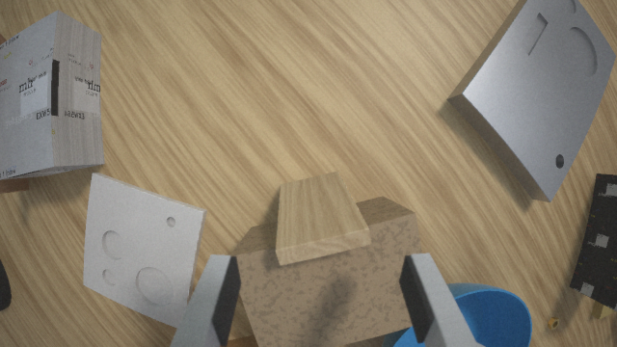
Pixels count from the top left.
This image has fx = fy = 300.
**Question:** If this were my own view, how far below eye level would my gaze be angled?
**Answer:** 87°

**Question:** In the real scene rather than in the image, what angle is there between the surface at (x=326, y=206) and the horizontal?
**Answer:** 76°

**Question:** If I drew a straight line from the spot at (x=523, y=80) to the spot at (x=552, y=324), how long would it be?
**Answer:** 25 cm

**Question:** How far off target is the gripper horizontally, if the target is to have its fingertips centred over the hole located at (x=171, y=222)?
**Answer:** 11 cm

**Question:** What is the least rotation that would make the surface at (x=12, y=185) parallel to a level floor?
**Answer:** 62°

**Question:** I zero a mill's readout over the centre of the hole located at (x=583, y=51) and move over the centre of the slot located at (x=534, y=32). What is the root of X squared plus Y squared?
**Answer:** 7 cm

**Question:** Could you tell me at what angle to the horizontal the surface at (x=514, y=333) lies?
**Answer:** 74°

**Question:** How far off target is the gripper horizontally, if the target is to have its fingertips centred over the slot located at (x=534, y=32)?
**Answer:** 24 cm

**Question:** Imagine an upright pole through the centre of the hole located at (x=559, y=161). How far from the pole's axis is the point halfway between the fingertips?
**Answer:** 21 cm

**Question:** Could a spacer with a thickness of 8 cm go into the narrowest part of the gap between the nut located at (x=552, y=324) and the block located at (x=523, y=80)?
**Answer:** yes

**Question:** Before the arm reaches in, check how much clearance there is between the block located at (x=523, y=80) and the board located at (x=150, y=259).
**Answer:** 20 cm

